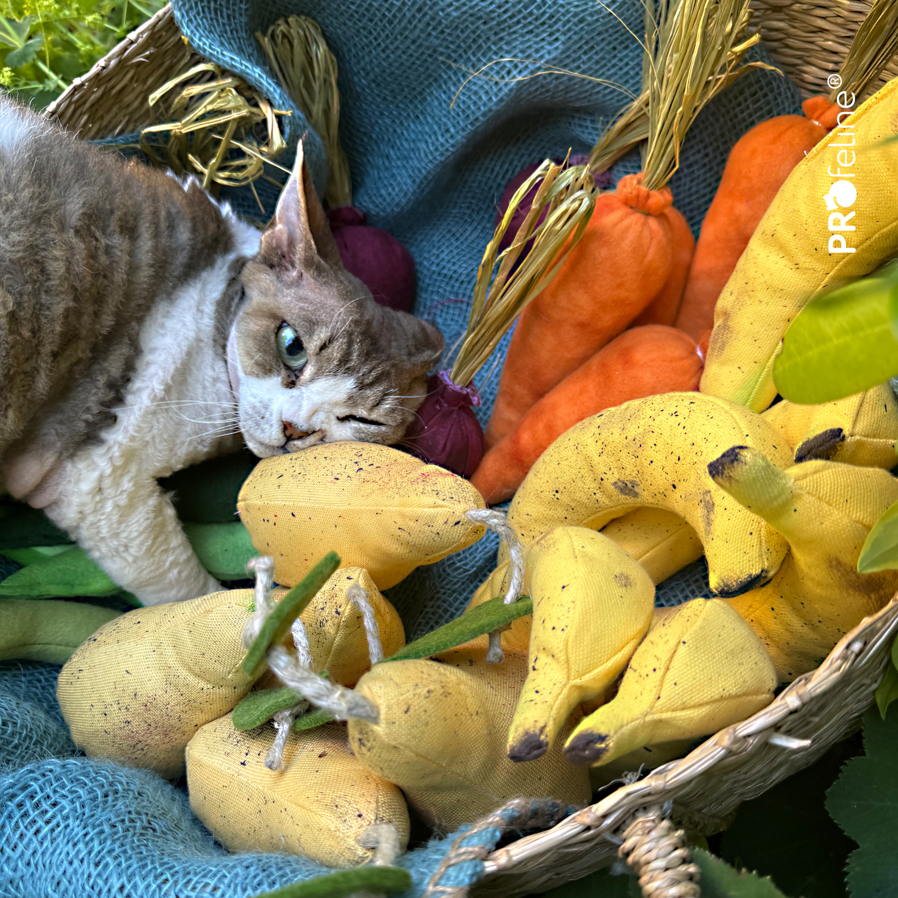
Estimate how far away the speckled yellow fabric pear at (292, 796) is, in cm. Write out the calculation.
Endpoints: (186, 778), (405, 802)
Real span: about 8.1 cm
Span in pixels = sqrt((405 - 186)^2 + (802 - 778)^2) = 220 px
Focal length: about 1100 px
Distance from the camera = focal length * real span / span in pixels = 1100 * 8.1 / 220 = 40.5 cm
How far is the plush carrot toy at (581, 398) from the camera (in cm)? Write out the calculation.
Endpoints: (470, 479), (697, 347)
Real span: about 12.5 cm
Span in pixels = sqrt((697 - 470)^2 + (479 - 347)^2) = 263 px
Distance from the camera = focal length * real span / span in pixels = 1100 * 12.5 / 263 = 52.3 cm
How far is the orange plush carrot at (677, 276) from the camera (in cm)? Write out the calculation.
Endpoints: (673, 206), (642, 325)
Real span: about 6.1 cm
Span in pixels = sqrt((673 - 642)^2 + (325 - 206)^2) = 123 px
Distance from the camera = focal length * real span / span in pixels = 1100 * 6.1 / 123 = 54.6 cm
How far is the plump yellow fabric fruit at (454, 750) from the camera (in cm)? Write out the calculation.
Endpoints: (348, 738), (563, 738)
Real span: about 7.5 cm
Span in pixels = 563 - 348 = 215 px
Distance from the camera = focal length * real span / span in pixels = 1100 * 7.5 / 215 = 38.4 cm
